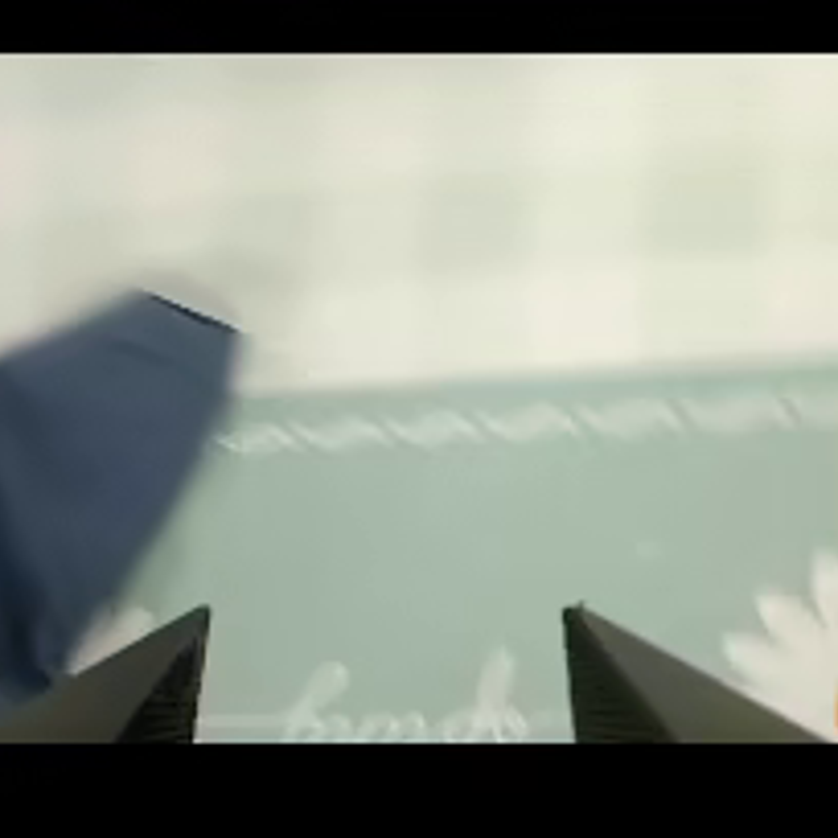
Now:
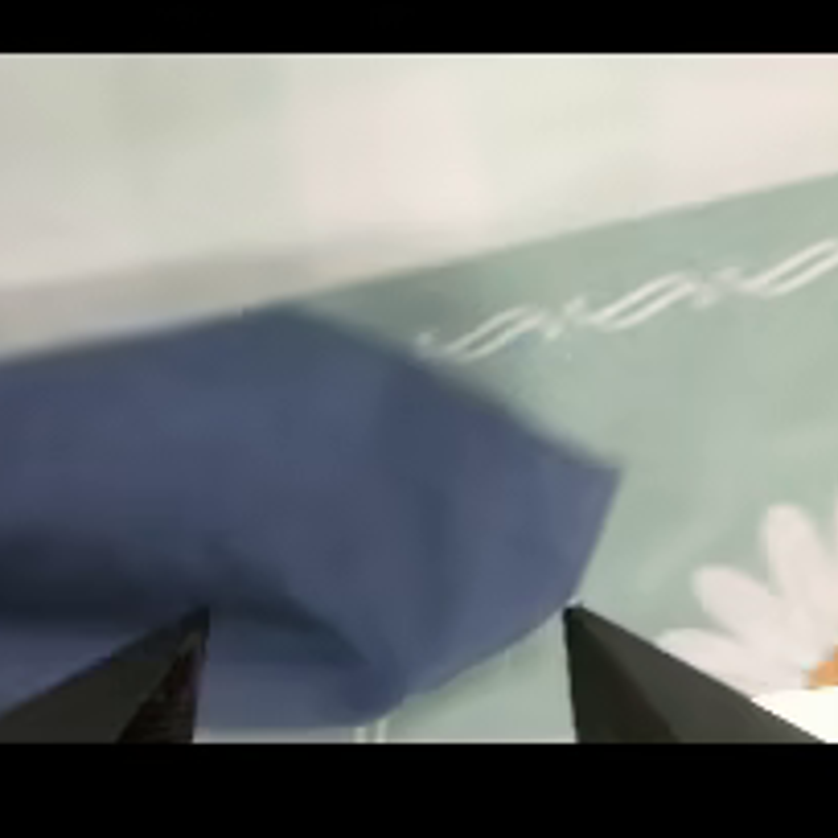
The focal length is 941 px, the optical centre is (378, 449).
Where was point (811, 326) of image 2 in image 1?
out of view
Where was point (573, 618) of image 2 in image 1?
on the gripper
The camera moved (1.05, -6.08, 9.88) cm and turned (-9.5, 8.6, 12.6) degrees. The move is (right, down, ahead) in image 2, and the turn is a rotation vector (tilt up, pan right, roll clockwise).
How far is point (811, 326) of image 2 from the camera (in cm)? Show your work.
Match in image 1: out of view, so can't triangulate
Depth ≈ 22.8 cm
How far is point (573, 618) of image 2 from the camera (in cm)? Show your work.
Match in image 1: it moves with the camera, so can't triangulate
Depth ≈ 19.1 cm
